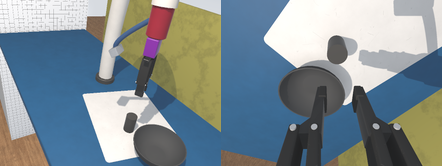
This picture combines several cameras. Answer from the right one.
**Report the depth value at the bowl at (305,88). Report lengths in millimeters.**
around 330mm

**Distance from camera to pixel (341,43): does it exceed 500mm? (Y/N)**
N

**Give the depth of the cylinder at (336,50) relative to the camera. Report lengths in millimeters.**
around 206mm

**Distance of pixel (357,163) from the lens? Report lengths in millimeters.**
around 696mm

